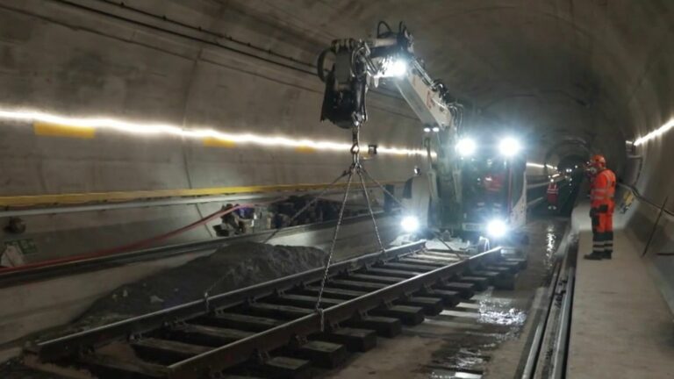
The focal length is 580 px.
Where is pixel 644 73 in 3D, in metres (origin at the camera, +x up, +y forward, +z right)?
(2.30, 11.48, 6.09)

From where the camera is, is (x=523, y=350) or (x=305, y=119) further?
(x=305, y=119)

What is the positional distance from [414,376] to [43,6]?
623cm

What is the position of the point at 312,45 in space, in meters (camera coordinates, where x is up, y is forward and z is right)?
(3.00, 12.06, -0.50)

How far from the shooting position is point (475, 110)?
21.7 metres

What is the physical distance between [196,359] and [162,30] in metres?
6.07

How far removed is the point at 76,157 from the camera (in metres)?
8.48

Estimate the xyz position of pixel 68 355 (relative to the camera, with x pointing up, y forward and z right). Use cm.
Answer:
(-133, 463, -215)

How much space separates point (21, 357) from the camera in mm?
5570

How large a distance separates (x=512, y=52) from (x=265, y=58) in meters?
7.85

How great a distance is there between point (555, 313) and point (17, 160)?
7163mm

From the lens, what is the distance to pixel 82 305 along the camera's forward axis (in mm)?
7008

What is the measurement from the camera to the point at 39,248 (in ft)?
24.9

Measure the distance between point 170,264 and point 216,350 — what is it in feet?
14.1

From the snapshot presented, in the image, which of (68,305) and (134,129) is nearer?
(68,305)

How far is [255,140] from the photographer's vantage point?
12.4 metres

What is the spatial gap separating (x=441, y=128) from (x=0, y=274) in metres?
6.45

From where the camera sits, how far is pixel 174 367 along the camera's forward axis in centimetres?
408

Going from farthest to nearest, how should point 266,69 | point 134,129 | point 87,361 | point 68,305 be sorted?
point 266,69, point 134,129, point 68,305, point 87,361

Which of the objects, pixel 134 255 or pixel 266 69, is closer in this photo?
pixel 134 255

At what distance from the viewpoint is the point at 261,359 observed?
4836 mm

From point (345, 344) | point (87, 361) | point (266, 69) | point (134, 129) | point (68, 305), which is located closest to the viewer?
point (87, 361)

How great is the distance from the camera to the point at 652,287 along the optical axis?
293 inches
